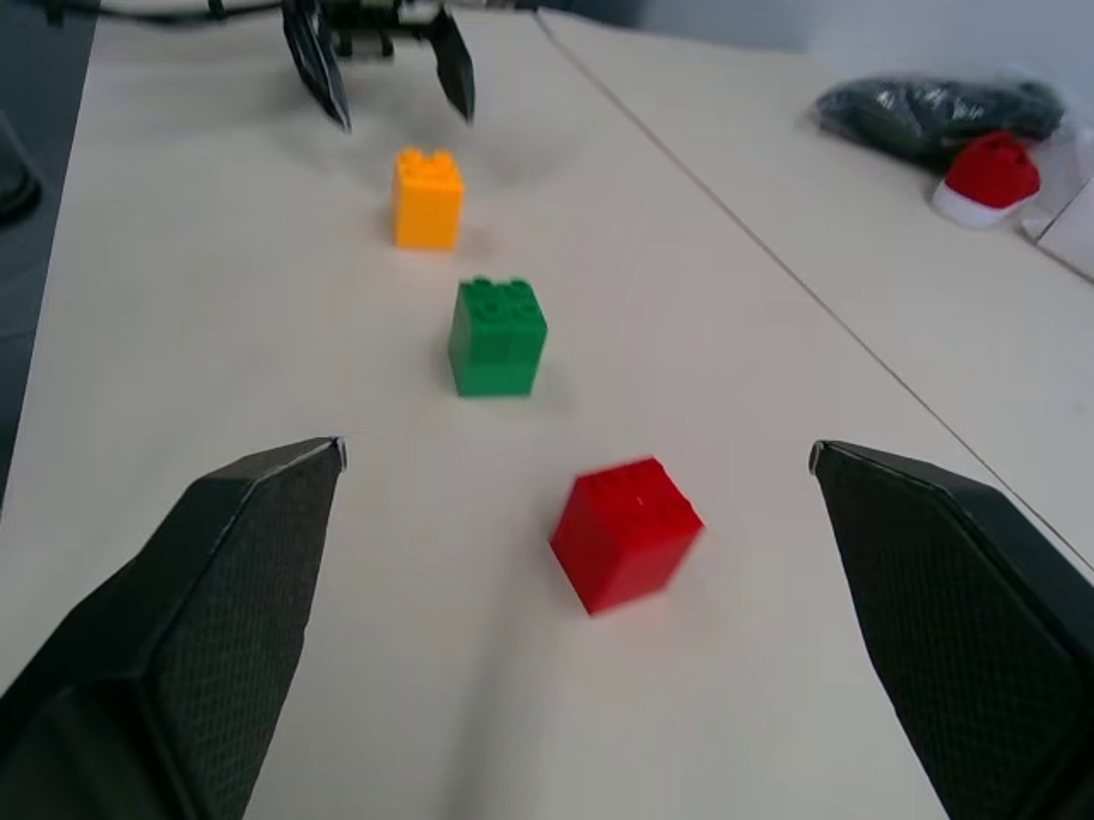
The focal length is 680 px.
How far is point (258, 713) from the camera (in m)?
0.070
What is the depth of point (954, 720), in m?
0.068
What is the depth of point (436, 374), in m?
0.278
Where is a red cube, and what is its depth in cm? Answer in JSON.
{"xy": [626, 532], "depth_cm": 19.7}
